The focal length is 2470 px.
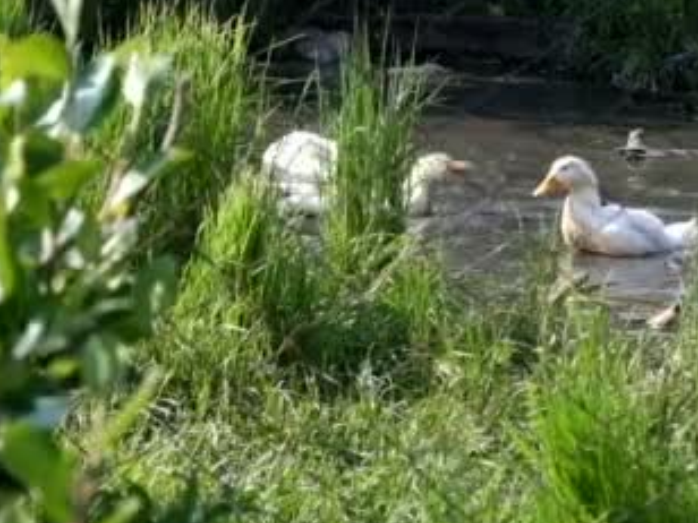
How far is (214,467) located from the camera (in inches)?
198

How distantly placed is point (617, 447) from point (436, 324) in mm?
2106

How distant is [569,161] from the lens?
8462 mm

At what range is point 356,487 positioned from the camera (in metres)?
4.76

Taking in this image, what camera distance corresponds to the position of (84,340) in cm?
233

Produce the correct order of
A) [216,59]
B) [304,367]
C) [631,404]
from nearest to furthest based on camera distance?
[631,404]
[304,367]
[216,59]

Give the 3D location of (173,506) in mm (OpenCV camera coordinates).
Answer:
(-210, 293, 2973)

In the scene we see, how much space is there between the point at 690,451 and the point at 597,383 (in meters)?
0.43

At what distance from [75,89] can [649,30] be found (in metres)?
9.28

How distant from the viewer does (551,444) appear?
3961 millimetres

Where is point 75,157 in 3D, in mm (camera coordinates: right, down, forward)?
(-277, -106, 2518)

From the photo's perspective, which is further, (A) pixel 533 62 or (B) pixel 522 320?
(A) pixel 533 62

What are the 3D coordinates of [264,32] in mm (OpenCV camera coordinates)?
(-406, -1094, 11821)

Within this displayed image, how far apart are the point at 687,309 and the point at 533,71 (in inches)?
243

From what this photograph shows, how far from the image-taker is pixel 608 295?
7.54 meters

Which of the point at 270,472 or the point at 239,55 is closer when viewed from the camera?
the point at 270,472

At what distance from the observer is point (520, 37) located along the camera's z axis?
480 inches

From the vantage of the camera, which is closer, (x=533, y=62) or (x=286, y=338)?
(x=286, y=338)

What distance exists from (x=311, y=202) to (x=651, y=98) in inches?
182

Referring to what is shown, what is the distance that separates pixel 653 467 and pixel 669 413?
1.11 m

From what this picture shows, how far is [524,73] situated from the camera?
11.9m

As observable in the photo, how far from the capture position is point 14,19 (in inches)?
308

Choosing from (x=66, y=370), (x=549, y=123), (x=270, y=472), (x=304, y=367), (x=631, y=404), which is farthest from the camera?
(x=549, y=123)
